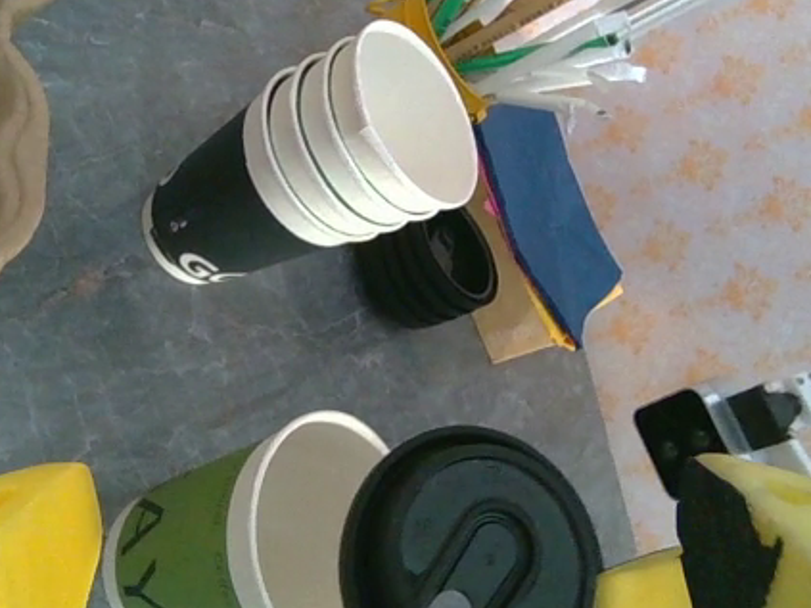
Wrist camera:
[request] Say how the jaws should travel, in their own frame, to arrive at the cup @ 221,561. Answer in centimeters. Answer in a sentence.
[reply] The hand-frame displacement from the fingertips to the cup @ 221,561 is 5.5cm to the left, 14.0cm down and 10.6cm forward.
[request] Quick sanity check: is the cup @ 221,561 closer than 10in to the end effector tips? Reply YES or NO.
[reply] YES
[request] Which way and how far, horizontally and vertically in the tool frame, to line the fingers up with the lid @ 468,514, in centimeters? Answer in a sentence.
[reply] The alignment correction needed for the lid @ 468,514 in the end effector's frame is 2.7cm to the right and 11.7cm down.
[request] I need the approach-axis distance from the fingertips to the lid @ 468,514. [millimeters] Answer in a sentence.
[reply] Measured along the approach axis, the fingertips are short of the lid @ 468,514 by 106mm.
